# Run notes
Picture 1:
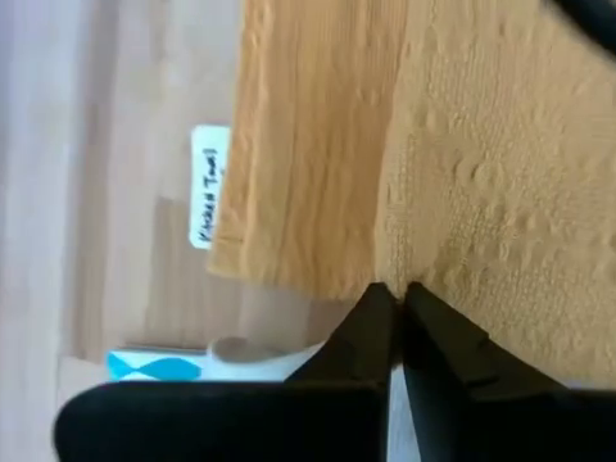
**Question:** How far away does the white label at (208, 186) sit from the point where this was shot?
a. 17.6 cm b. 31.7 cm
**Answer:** a

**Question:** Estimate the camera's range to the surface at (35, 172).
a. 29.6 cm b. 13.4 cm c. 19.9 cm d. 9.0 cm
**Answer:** c

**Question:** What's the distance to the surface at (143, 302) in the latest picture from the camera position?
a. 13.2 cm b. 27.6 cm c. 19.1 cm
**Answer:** c

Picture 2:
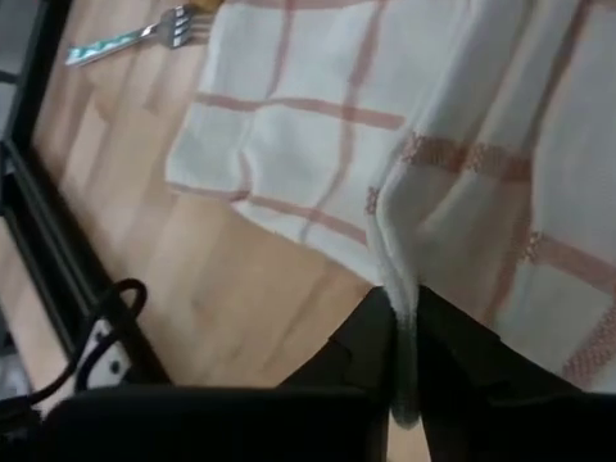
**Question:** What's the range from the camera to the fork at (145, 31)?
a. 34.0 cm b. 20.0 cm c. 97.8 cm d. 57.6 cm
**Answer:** a

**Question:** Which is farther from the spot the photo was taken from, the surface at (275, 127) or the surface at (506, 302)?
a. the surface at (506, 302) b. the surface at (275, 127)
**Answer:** b

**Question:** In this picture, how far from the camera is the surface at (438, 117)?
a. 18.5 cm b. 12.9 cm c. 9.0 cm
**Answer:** b

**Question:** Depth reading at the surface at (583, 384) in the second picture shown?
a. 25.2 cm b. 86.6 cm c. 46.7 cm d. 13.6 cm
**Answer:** d

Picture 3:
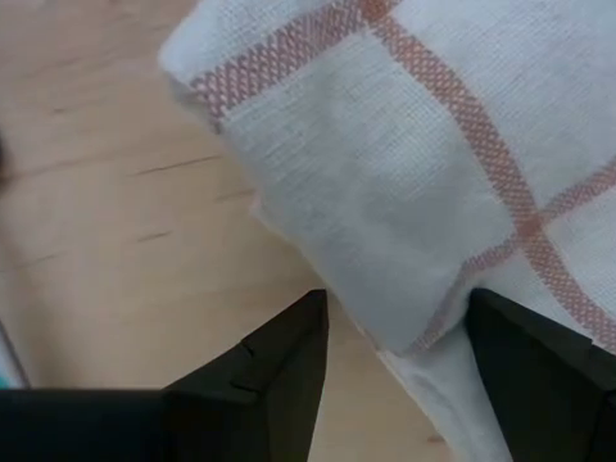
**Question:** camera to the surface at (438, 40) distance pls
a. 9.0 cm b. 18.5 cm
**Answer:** a

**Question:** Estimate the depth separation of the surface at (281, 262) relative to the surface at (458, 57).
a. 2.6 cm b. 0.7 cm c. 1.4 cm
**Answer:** a

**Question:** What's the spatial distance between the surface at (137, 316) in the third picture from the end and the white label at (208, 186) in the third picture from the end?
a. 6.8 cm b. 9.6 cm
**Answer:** a

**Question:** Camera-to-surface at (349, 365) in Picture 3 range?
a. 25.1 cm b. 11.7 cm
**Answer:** b

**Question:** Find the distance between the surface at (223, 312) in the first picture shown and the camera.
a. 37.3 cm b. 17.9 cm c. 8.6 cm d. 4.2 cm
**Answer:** b

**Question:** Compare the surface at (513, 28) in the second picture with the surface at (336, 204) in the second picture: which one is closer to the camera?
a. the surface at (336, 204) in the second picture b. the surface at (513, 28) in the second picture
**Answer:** b

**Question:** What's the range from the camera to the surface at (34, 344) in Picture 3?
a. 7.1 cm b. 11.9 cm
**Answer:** b

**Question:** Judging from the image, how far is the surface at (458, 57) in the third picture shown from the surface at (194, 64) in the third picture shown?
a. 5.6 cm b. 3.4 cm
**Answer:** a

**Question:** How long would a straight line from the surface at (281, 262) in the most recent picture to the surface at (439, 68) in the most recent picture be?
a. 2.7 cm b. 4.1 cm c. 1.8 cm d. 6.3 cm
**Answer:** d

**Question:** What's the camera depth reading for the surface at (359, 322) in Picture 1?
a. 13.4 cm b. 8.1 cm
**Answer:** b

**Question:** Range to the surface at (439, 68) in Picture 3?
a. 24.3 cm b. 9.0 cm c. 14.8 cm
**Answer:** b

